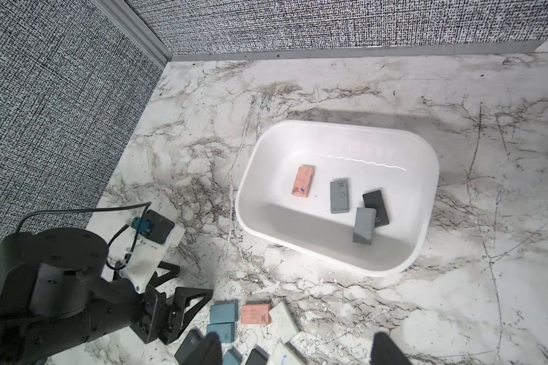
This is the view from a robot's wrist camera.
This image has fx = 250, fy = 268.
(1) Should the camera swing right or left to bring the black eraser @ (x=373, y=199) toward the centre of the view?
Solution: right
(2) If you stood behind the camera looking the way it points, which hand would be on the side of the black eraser @ (x=373, y=199): left or right?
Solution: right
